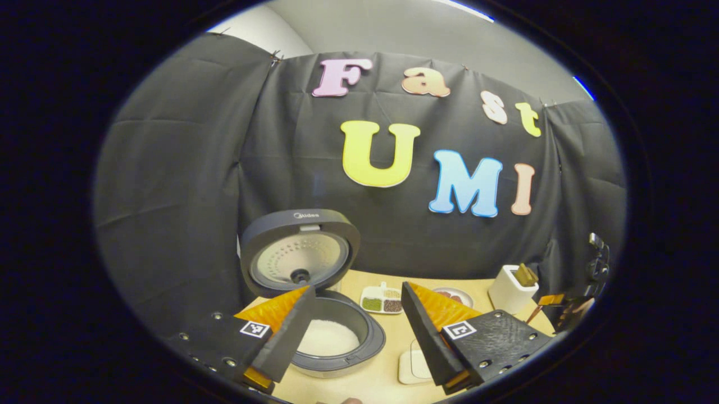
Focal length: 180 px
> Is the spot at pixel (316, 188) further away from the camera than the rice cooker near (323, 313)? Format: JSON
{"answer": true}
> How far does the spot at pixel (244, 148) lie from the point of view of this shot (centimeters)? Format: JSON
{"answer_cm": 79.4}
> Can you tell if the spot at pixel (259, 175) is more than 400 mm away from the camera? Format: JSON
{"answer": true}
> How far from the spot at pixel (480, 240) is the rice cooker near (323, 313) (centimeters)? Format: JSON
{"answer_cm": 81.5}
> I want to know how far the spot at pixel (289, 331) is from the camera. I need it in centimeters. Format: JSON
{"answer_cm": 7.4}
